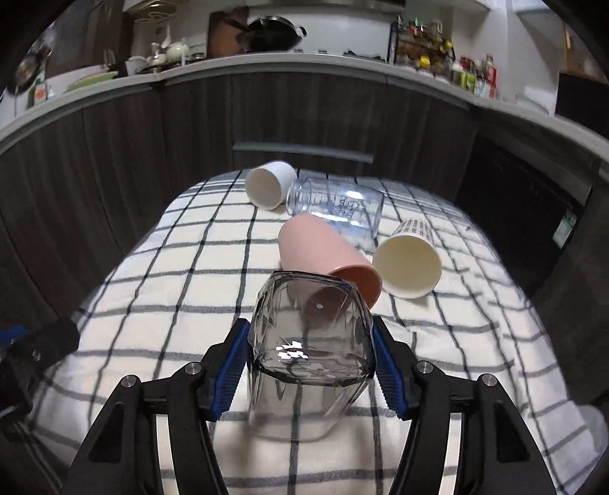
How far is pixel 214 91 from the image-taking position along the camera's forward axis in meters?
0.728

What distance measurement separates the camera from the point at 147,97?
2.118 ft

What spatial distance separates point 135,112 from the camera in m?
0.621

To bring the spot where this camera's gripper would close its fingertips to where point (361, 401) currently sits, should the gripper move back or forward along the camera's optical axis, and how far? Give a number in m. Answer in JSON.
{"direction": "forward", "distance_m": 0.026}

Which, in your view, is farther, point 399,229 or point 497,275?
point 497,275

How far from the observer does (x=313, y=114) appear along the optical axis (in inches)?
30.82

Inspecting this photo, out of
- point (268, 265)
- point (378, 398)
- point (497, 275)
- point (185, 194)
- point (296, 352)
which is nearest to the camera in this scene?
point (296, 352)

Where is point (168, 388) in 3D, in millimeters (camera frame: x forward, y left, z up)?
(63, 49, -44)

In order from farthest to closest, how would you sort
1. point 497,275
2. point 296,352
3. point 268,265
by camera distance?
point 497,275
point 268,265
point 296,352

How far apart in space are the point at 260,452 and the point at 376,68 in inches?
39.37

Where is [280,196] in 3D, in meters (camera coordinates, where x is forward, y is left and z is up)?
(0.336, 0.041, 0.097)

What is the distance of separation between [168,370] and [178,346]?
0.025 metres

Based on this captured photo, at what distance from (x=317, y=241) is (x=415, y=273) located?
112 millimetres

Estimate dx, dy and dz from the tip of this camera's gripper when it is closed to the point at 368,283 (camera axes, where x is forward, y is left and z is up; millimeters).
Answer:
(60, -49, 19)

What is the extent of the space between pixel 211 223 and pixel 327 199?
0.170 m

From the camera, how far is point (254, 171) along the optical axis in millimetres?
329

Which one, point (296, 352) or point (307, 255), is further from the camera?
point (307, 255)

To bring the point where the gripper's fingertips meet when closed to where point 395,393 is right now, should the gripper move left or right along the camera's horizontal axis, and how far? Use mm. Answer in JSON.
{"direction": "right", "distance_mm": 29}

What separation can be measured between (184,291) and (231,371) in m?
0.177

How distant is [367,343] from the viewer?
0.093 metres

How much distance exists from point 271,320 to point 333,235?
126 millimetres

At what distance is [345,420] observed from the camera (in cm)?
14.3

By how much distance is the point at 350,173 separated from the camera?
3.032ft

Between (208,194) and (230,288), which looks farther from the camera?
(208,194)

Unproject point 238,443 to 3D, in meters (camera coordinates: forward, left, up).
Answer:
(0.122, 0.048, -0.126)

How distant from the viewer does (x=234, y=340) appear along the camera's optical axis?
0.291ft

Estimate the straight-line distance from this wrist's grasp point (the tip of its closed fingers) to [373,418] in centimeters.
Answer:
9.6
